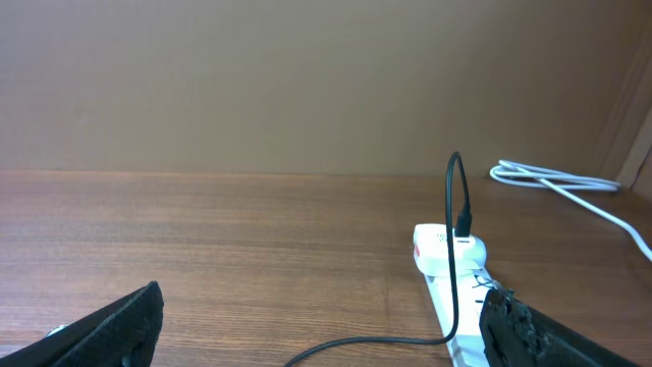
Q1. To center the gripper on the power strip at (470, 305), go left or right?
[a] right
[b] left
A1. [a] right

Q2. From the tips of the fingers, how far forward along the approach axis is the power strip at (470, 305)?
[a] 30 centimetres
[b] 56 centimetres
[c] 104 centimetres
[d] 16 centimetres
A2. [d] 16 centimetres

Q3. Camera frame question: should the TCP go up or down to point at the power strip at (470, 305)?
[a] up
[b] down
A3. [b] down

